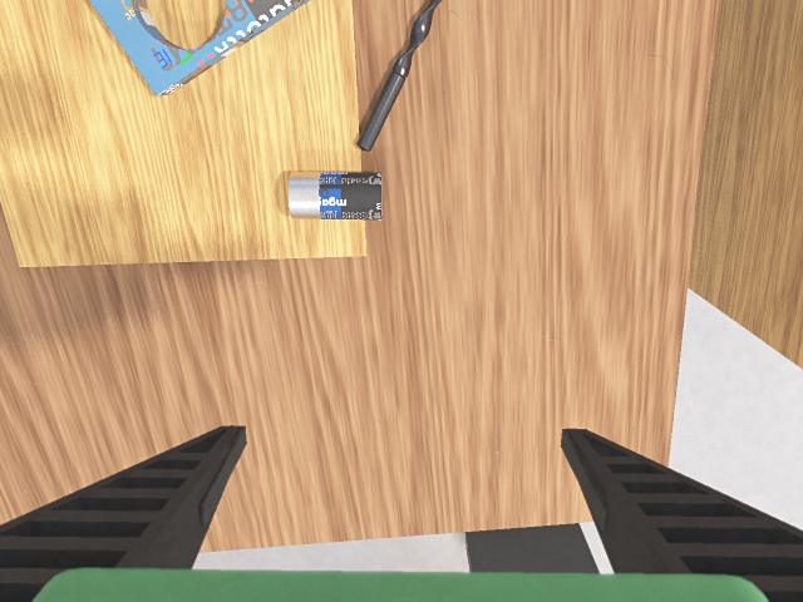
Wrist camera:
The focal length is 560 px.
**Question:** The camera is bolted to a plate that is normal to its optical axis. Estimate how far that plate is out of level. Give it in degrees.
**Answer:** Around 22 deg.

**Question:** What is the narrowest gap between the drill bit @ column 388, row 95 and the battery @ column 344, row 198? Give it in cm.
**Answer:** Around 1.2 centimeters.

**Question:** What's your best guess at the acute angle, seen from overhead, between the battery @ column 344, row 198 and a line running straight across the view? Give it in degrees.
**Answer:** Around 1 deg.

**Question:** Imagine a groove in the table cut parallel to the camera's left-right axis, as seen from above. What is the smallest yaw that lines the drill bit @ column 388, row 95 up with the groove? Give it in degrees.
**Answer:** Around 62 deg.

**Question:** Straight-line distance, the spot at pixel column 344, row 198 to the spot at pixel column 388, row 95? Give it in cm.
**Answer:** Around 5.9 centimeters.

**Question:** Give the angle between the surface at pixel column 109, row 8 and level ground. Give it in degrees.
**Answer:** Around 0 deg.

